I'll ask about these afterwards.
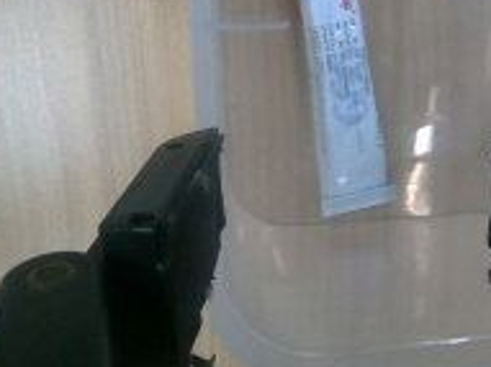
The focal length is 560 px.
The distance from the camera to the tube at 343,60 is 20.3 cm.
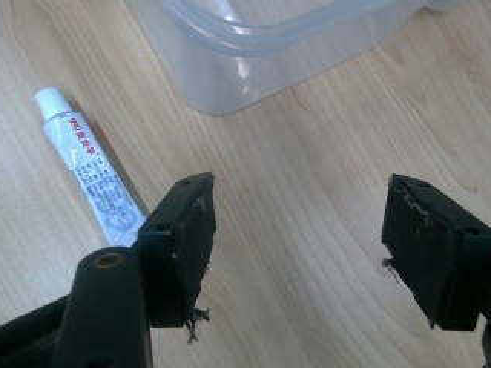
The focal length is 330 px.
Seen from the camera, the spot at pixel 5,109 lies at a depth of 19.8 cm.
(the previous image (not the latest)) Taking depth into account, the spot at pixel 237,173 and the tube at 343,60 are 6.9 cm apart.
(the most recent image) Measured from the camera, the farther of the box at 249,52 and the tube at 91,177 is the tube.
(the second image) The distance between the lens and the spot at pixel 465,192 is 25.1 cm.
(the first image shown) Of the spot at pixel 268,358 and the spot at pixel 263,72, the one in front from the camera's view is the spot at pixel 268,358.
